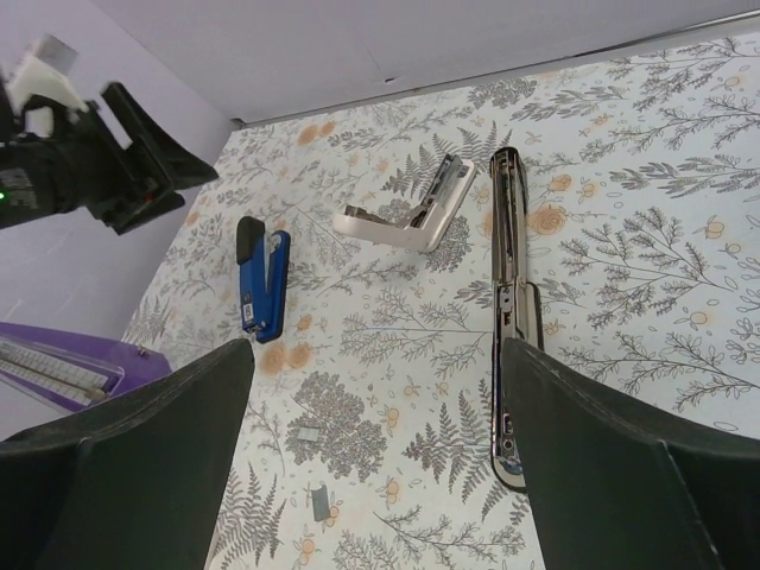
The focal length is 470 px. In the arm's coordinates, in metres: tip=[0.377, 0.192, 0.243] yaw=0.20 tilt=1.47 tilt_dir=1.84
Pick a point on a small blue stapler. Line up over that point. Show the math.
Small blue stapler: at (263, 252)
Going straight down, the gripper lands at: (566, 474)
Error right in the image ≈ -0.287 m
Error up in the image ≈ 0.274 m
Image right, in the arm's axes = (cos(yaw), sin(yaw)) = (cos(0.20), sin(0.20)) = (0.980, 0.199)
Image up, in the arm's axes = (-sin(yaw), cos(yaw)) = (-0.199, 0.980)
Move = error right × image right + error up × image up = -0.287 × (0.980, 0.199) + 0.274 × (-0.199, 0.980) = (-0.336, 0.211) m
New position = tip + move = (0.377, 0.192) + (-0.336, 0.211) = (0.041, 0.403) m
Length of the move = √((-0.336)² + 0.211²) = 0.397 m
Lined up to begin with (within 0.02 m)? 0.397 ≥ 0.02, so no
